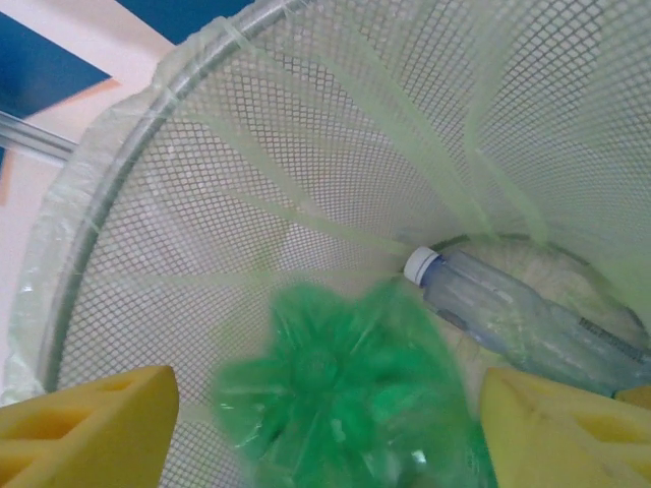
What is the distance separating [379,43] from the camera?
13.7 cm

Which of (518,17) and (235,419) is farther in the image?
(235,419)

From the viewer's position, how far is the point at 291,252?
0.831ft

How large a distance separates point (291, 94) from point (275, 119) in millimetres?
15

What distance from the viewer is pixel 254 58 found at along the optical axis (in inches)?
5.76

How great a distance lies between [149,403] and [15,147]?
0.767m

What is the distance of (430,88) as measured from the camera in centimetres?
15.4

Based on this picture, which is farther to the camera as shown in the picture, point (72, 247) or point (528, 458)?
point (72, 247)

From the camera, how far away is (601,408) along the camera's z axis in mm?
72

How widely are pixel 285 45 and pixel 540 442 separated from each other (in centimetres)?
13.9

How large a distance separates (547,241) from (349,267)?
14.7cm

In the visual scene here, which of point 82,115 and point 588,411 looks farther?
point 82,115

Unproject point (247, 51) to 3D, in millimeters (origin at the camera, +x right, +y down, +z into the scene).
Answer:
(-28, -70, 144)

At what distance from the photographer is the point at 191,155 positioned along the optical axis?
0.565ft

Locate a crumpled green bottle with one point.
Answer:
(346, 397)

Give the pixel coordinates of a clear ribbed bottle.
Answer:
[519,315]

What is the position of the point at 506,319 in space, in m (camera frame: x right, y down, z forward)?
(0.134, 0.056, 0.292)

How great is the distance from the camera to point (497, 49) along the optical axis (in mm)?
123

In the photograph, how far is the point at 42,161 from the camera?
69.1cm
